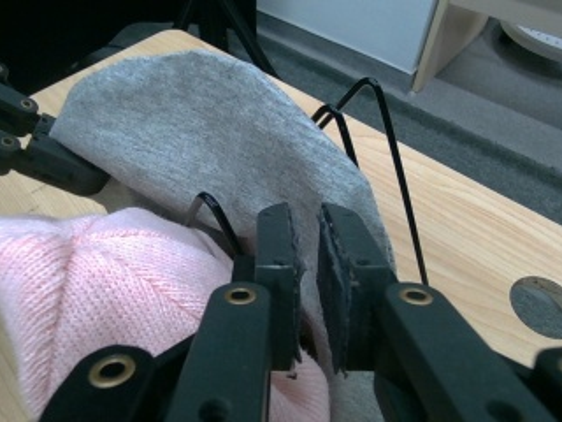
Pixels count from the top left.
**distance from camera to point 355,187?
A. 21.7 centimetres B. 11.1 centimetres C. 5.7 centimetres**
B

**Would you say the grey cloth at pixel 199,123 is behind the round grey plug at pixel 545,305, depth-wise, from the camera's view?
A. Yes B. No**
B

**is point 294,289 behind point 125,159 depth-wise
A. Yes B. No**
B

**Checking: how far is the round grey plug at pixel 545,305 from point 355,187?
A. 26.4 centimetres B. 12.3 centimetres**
A

